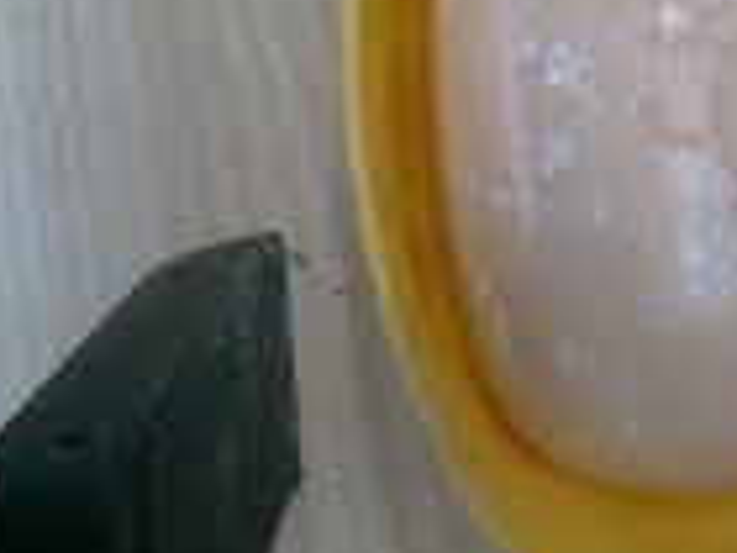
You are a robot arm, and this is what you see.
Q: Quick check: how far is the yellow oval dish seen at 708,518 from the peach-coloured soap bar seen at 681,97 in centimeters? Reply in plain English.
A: It's about 4.7 cm.
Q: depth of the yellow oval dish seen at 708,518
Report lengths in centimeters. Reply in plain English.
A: Roughly 12.5 cm from the viewpoint.
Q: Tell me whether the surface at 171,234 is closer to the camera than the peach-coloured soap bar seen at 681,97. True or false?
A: false
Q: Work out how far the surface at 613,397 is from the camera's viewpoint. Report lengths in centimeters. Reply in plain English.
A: 12.2 cm.
